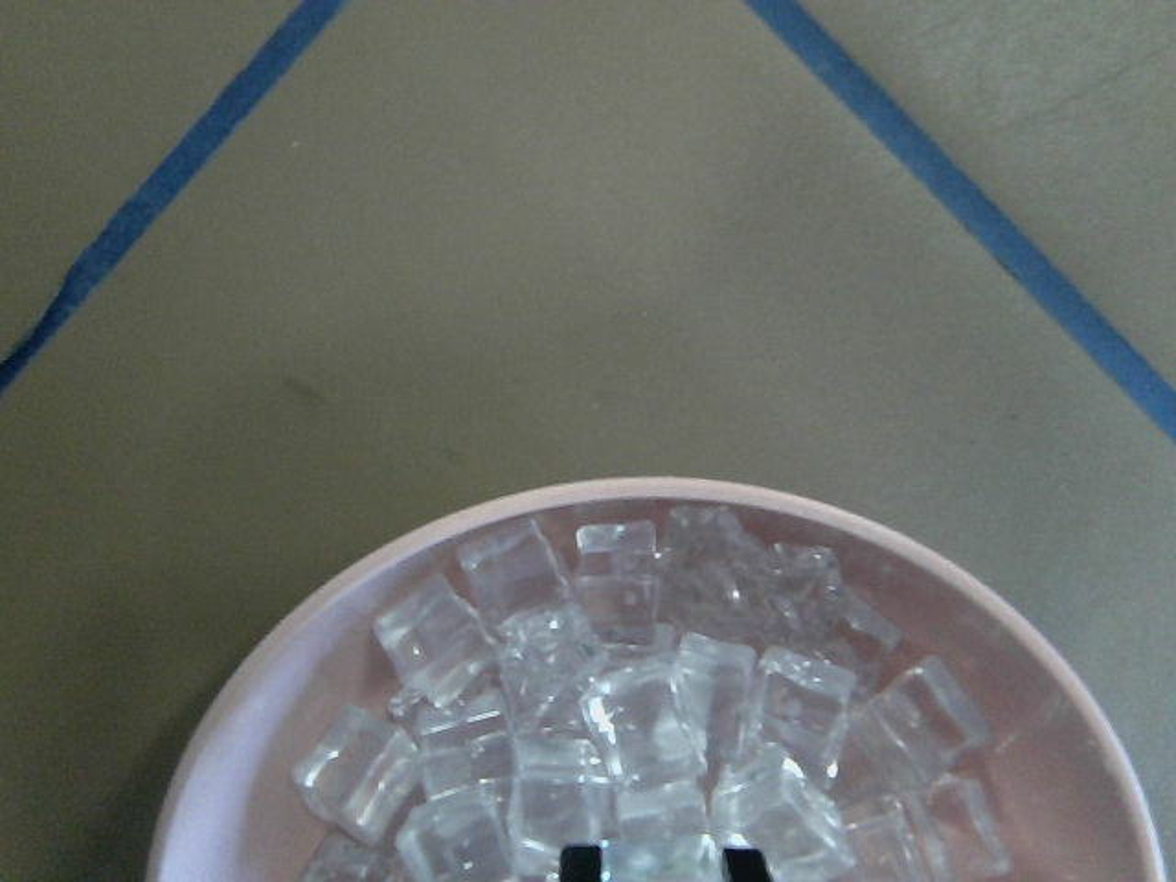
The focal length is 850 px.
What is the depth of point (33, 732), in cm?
26.8
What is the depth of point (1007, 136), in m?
0.240
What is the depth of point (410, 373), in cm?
25.3
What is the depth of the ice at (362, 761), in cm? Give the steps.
Real span ≈ 2.8 cm
Opposite edges: (327, 819), (388, 722)
Apparent span = sqrt((388 - 327)^2 + (819 - 722)^2) = 115 px
Depth = focal length * real span / apparent span = 850 * 2.8 / 115 = 20.7 cm
